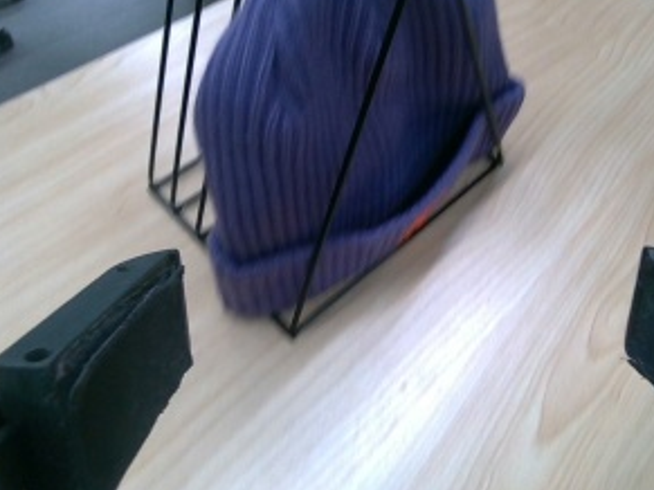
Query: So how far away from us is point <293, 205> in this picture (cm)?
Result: Close to 21.7 cm.
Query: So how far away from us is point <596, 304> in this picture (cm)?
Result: Close to 26.6 cm.
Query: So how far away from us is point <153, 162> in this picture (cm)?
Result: Close to 34.1 cm.
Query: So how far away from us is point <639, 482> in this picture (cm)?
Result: Close to 21.2 cm.
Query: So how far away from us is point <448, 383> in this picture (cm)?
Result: Close to 24.8 cm.
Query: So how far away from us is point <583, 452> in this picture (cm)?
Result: Close to 22.2 cm.
